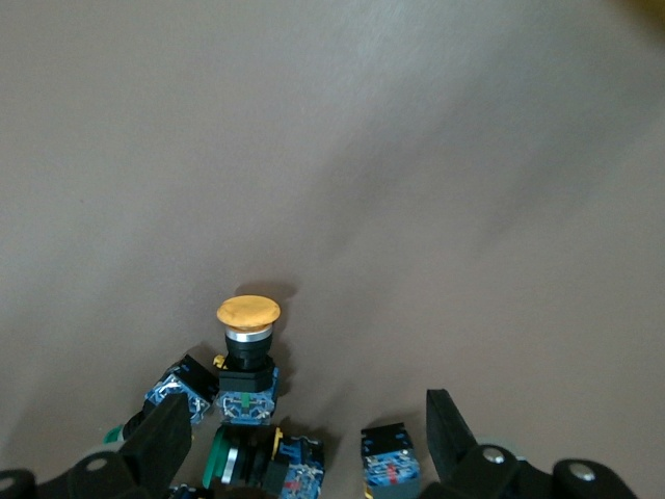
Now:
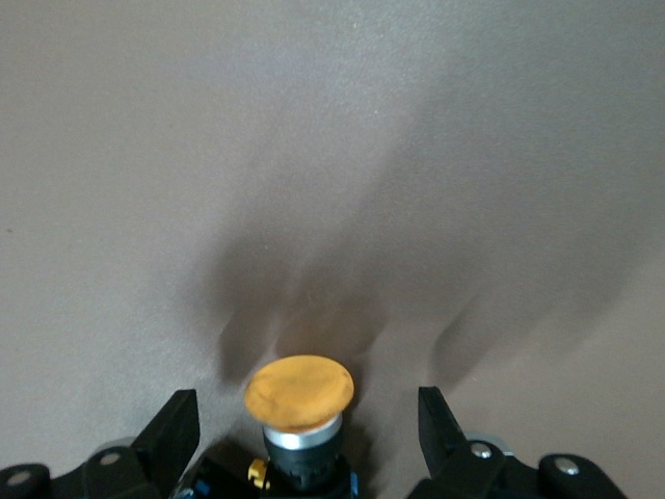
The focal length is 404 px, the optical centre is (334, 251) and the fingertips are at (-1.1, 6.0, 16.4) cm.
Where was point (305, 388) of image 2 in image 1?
[252, 309]
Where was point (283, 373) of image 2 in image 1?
[240, 302]
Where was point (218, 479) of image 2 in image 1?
[194, 367]
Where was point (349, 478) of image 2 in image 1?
[273, 369]
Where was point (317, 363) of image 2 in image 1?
[260, 299]
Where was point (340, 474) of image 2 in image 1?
[267, 364]
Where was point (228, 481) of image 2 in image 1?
[200, 370]
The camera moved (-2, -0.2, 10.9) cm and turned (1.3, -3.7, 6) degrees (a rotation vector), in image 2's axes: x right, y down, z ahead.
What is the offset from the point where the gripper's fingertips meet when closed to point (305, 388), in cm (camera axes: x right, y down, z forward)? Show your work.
Same point in image 1: (252, 309)
Lens distortion: small
With the camera's turn undone = (252, 309) rotated by (-1.3, 3.7, -6) degrees = (285, 325)
Parallax in y = 325 − 388 = -63 px
Pixels from centre = 325 − 251 = 74 px
Depth = (focal length × move down − pixels from centre × move ahead) / parallax = (404 × (-0.2) − 74 × 10.9) / (-63) = (-80.8 − 806.6) / (-63) = -887.4 / (-63) = 14.1 cm
Right of the camera = (x − centre x) × depth / focal length = (305 − 334) × 14.1 / 404 = -1.0 cm
Down from the camera = (y − centre y) × depth / focal length = (388 − 251) × 14.1 / 404 = 4.8 cm
Offset = (right, down, depth) − fingertips = (-1.0, 4.8, 14.1) − (-1.1, 6.0, 16.4) = (0.1, -1.2, -2.3) cm
Between the fingers? maybe
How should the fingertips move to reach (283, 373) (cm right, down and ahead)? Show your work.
Same point in image 1: (240, 302)
Lens distortion: small
With the camera's turn undone = (240, 302) rotated by (-1.3, 3.7, -6) degrees = (273, 319)
Parallax in y = 319 − 373 = -54 px
Pixels from centre = 319 − 251 = 68 px
Depth = (focal length × move down − pixels from centre × move ahead) / parallax = (404 × (-0.2) − 68 × 10.9) / (-54) = (-80.8 − 741.2) / (-54) = -822 / (-54) = 15.2 cm
Right of the camera = (x − centre x) × depth / focal length = (283 − 334) × 15.2 / 404 = -1.9 cm
Down from the camera = (y − centre y) × depth / focal length = (373 − 251) × 15.2 / 404 = 4.6 cm
Offset = (right, down, depth) − fingertips = (-1.9, 4.6, 15.2) − (-1.1, 6.0, 16.4) = (-0.8, -1.4, -1.2) cm
Between the fingers? maybe
